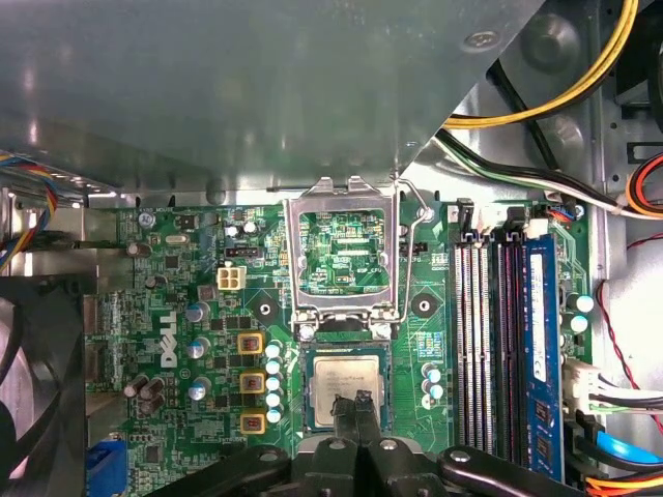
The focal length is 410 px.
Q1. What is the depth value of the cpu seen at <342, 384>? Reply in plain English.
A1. About 188mm from the camera.

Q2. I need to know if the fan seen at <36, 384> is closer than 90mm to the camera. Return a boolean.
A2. False

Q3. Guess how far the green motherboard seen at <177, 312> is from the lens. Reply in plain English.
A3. It's about 194mm away.

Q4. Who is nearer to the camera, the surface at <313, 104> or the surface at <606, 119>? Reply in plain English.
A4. the surface at <313, 104>

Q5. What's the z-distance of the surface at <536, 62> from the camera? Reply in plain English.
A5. The camera is 209mm from the surface at <536, 62>.

